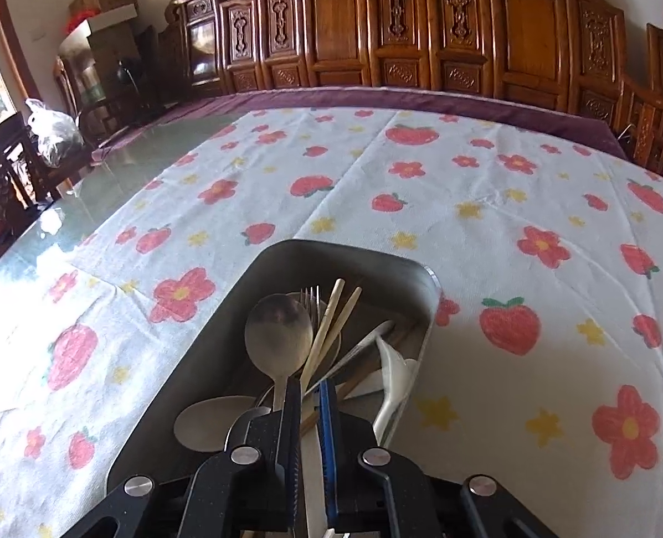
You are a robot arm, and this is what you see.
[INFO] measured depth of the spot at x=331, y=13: 103.8 centimetres
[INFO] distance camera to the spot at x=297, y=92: 119.0 centimetres
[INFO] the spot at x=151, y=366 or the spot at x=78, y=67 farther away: The spot at x=78, y=67
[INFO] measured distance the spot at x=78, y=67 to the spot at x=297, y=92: 127.1 centimetres
